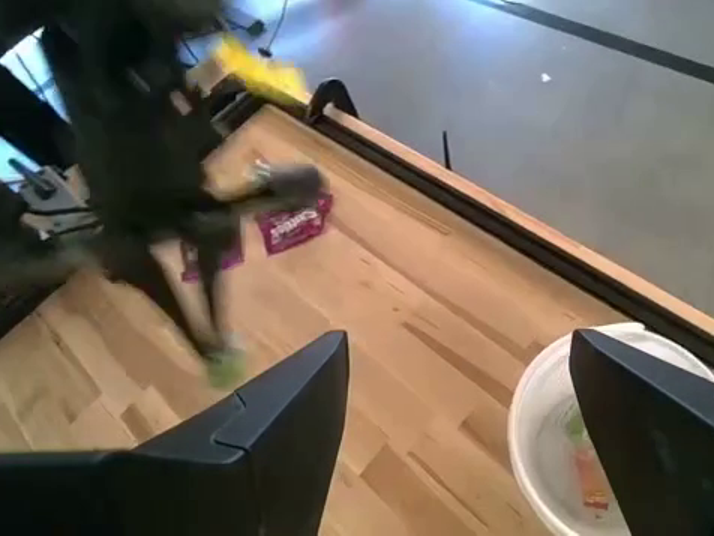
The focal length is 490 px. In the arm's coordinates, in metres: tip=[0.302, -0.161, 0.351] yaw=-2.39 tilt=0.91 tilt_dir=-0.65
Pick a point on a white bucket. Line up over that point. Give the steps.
White bucket: pixel (540, 431)
Where the gripper would land: (518, 485)
Gap right in the image ≈ 0.020 m
Gap up in the image ≈ 0.043 m
Image right, in the arm's axes = (cos(yaw), sin(yaw)) = (cos(-2.39), sin(-2.39)) = (-0.731, -0.683)
Image up, in the arm's axes = (-sin(yaw), cos(yaw)) = (0.683, -0.731)
Move = gap right × image right + gap up × image up = 0.020 × (-0.731, -0.683) + 0.043 × (0.683, -0.731) = (0.015, -0.045) m
Goal = tip + move = (0.302, -0.161) + (0.015, -0.045) = (0.317, -0.206) m
Length of the move = √(0.015² + (-0.045)²) = 0.047 m
Lined up to begin with (within 0.02 m)? 0.047 ≥ 0.02, so no
